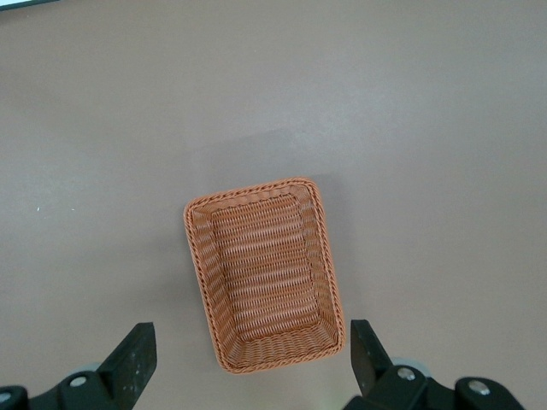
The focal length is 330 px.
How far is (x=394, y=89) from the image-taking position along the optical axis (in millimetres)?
619

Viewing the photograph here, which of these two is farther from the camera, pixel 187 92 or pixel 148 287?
pixel 148 287

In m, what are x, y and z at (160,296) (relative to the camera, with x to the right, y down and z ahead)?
(-0.232, 0.182, 0.664)

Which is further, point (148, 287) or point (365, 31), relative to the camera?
point (148, 287)

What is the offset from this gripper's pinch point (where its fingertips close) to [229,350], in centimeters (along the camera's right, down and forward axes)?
(-7.8, 22.0, 47.4)

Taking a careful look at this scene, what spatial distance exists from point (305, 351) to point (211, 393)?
23.0 centimetres

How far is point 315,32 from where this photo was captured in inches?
23.94

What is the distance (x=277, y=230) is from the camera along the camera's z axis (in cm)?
64.7

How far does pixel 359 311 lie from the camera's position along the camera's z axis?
0.667 metres

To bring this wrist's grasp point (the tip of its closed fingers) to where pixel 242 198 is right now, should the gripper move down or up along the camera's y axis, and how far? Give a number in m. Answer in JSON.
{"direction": "up", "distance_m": 0.074}

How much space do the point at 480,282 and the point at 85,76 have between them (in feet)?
2.855

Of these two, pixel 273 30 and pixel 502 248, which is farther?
pixel 502 248

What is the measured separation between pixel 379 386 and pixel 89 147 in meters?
0.680

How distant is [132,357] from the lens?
124 millimetres

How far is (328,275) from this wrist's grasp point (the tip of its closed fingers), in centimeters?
45.9

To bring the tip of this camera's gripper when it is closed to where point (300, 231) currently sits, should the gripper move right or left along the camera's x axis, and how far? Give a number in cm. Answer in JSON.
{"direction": "right", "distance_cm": 5.9}

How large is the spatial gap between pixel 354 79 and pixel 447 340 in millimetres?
557

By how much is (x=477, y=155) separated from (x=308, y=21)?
1.342 feet

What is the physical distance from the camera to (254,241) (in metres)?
0.650

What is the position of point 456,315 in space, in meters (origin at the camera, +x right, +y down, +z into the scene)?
(0.370, 0.223, 0.669)

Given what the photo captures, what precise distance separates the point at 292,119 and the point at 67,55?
437 millimetres

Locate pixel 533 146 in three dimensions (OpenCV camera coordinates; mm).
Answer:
(497, -115, 630)

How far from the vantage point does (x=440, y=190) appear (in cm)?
64.0

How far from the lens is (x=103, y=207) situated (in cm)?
64.5

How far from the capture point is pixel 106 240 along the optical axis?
652mm
